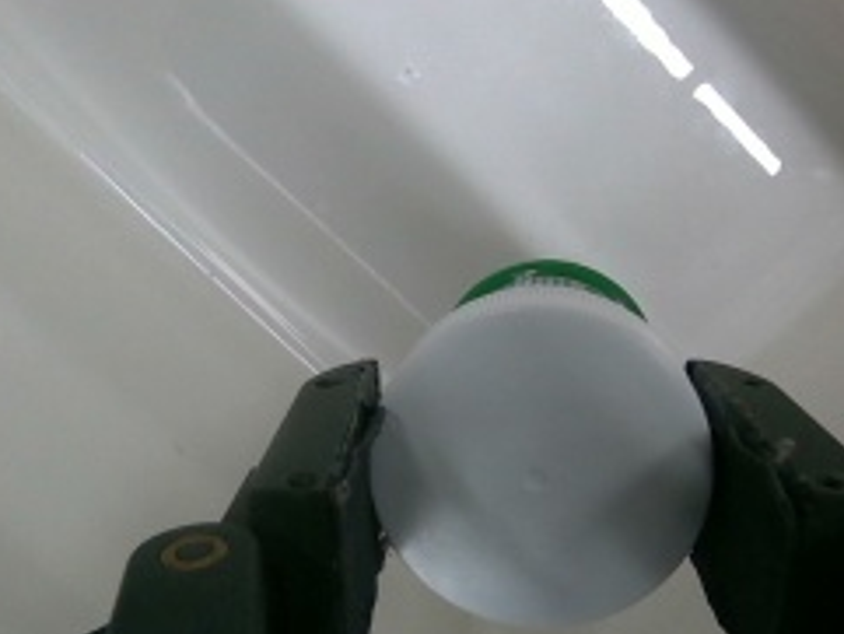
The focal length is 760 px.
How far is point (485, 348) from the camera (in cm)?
8.7
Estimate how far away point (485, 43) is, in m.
0.179
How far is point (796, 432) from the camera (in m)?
0.082
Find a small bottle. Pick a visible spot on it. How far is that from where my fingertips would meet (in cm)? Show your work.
Where the fingertips would meet: at (531, 425), depth ~ 11.2 cm
Small bottle: at (541, 446), depth ~ 8.8 cm
Ahead = object depth - fingertip depth = 8.8 - 11.2 = -2.4 cm
Right of the fingertips ~ -0.1 cm
Down from the fingertips ~ 0.1 cm
Distance = sqrt(ahead**2 + right**2 + down**2) = sqrt((-2.4)**2 + (-0.1)**2 + 0.1**2) = 2.4 cm
